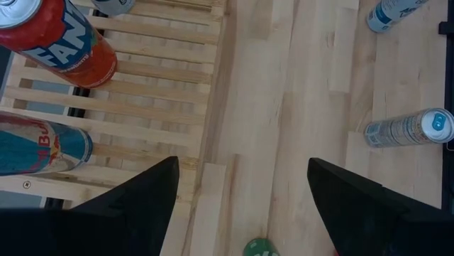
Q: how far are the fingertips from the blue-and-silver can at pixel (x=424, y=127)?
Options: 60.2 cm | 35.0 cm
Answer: 35.0 cm
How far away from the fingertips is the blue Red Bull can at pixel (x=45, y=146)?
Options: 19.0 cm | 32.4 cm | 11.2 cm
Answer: 19.0 cm
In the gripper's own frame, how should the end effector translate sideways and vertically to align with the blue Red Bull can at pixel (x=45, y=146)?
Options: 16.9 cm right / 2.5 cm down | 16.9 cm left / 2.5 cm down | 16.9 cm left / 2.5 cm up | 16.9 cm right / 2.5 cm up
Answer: 16.9 cm left / 2.5 cm down
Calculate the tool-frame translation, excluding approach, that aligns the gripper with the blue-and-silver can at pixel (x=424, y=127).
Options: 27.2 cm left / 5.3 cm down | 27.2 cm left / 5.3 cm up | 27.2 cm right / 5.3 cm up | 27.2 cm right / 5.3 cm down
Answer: 27.2 cm right / 5.3 cm down
